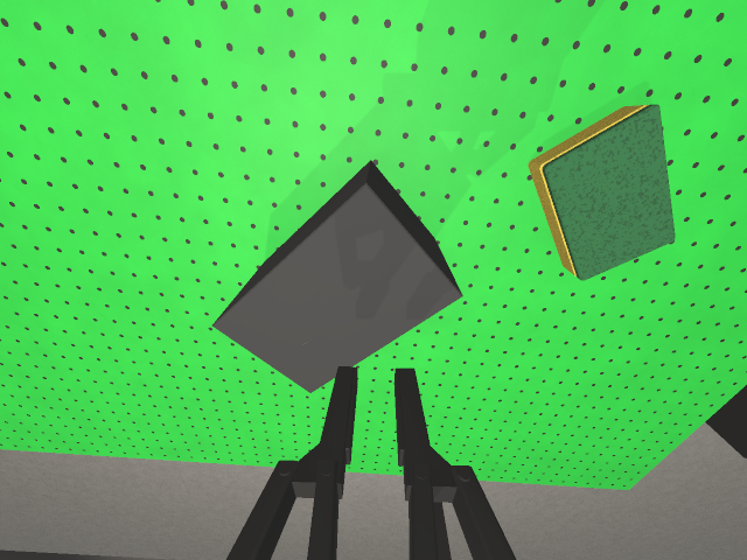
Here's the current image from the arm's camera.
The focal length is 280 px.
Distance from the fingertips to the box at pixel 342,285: 5cm.
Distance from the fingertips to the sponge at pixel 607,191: 20cm.
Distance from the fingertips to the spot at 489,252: 16cm.
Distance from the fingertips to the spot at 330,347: 5cm.
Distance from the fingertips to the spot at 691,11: 29cm.
